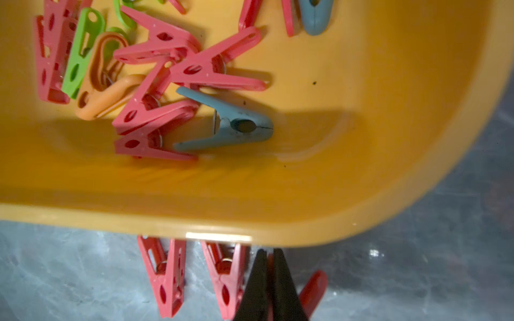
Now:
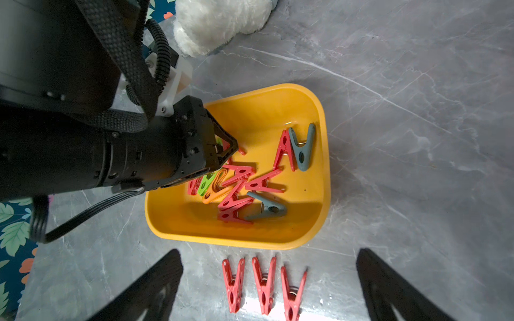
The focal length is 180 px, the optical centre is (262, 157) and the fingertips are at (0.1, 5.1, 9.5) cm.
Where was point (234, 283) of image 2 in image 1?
[165, 270]
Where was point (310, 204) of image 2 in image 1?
[325, 114]
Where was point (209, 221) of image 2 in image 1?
[103, 157]
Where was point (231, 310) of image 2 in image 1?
[164, 314]
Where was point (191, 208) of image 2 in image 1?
[60, 132]
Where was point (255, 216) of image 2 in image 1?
[200, 142]
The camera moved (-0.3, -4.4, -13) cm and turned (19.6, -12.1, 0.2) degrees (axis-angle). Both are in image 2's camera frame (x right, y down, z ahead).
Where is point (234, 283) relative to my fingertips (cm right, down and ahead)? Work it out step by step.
Match in image 1: (165, 270)
Lens distortion: small
Without the rotation = (165, 270) rotated by (-19.6, 12.1, -0.2) degrees = (187, 364)
Shift in y = 364 − 283 = 81 px
Pixels from centre = 364 − 157 = 207 px
Depth = (focal length × move down − pixels from centre × move ahead) / shift = (180 × (-4.4) − 207 × (-13)) / 81 = (-792 − (-2691)) / 81 = 1899 / 81 = 23.4 cm
Right of the camera ≈ -3.8 cm
Down from the camera ≈ 15.3 cm
Offset = (right, down, depth) − fingertips = (-3.8, 15.3, 23.4) − (0.1, 5.1, 9.5) = (-3.9, 10.2, 13.9) cm
Between the fingers? no
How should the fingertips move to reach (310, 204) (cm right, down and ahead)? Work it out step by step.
Match in image 1: (325, 114)
Lens distortion: small
Without the rotation = (325, 114) rotated by (-19.6, 12.1, -0.2) degrees = (370, 175)
Shift in x = 370 − 310 = 60 px
Pixels from centre = 370 − 262 = 108 px
Depth = (focal length × move right − pixels from centre × move ahead) / shift = (180 × (-0.3) − 108 × (-13)) / 60 = (-54 − (-1404)) / 60 = 1350 / 60 = 22.5 cm
Right of the camera ≈ 5.9 cm
Down from the camera ≈ 5.6 cm
Offset = (right, down, depth) − fingertips = (5.9, 5.6, 22.5) − (0.1, 5.1, 9.5) = (5.8, 0.5, 13.0) cm
Between the fingers? no
